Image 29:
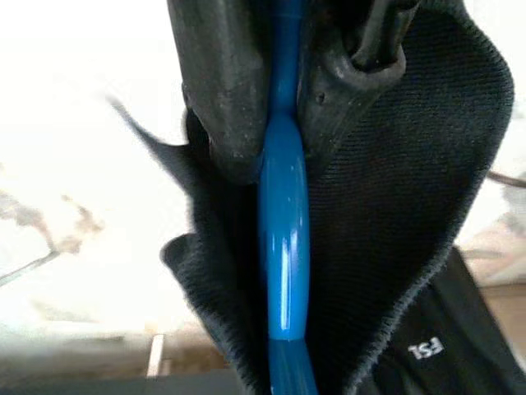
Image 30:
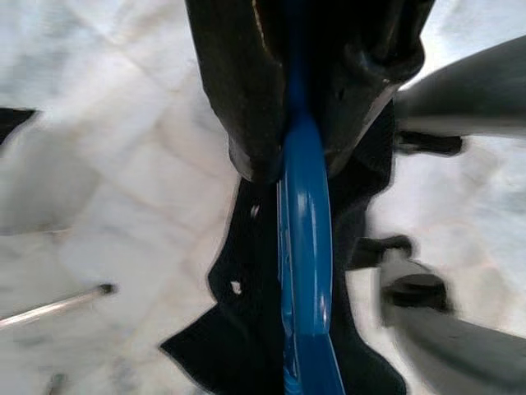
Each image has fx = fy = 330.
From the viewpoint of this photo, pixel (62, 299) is 89 centimeters away.
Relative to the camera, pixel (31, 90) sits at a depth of 85 centimeters.
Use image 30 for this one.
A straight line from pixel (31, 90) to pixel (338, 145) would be 105 centimeters long.
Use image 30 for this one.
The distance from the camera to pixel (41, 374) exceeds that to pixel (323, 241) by 86 centimeters.
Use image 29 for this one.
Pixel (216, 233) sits 8 centimeters from the camera.
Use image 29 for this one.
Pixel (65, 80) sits 78 centimeters from the camera.
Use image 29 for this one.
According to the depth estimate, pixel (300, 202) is 7 centimeters from the camera.
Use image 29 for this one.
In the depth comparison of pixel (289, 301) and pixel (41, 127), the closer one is pixel (289, 301).
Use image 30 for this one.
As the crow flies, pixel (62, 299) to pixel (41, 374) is 25 centimeters.
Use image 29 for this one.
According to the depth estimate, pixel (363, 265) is 9 centimeters from the camera.
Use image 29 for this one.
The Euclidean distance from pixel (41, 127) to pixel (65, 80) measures 16 centimeters.
